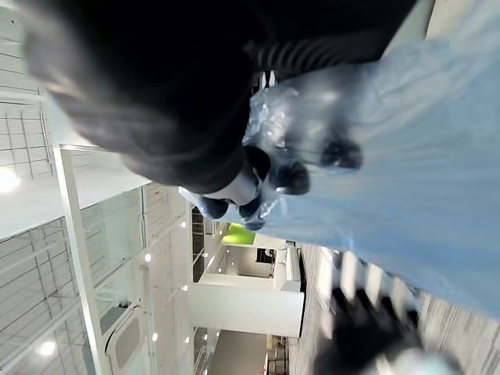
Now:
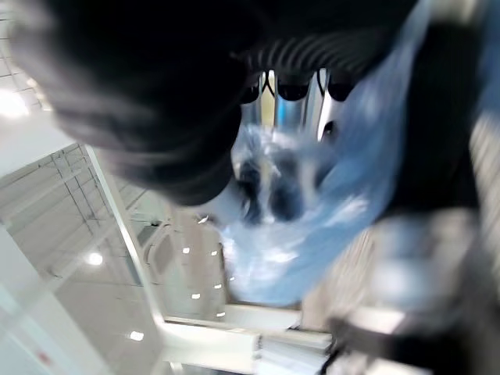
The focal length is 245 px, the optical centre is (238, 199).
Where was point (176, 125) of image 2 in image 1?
on the gripper
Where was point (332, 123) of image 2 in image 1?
moved
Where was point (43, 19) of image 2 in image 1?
on the gripper
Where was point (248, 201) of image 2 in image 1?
on the gripper
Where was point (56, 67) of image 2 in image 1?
on the gripper
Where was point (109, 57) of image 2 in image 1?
on the gripper
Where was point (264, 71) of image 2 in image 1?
on the gripper
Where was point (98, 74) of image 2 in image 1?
on the gripper
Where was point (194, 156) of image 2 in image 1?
on the gripper
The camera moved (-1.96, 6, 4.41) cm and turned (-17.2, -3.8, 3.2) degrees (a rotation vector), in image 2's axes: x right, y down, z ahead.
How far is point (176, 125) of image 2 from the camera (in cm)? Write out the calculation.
Same point in image 1: it moves with the camera, so can't triangulate
Estimated depth: about 5.3 cm
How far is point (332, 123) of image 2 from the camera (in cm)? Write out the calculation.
Same point in image 1: it moved, so can't triangulate
Estimated depth: about 11.8 cm
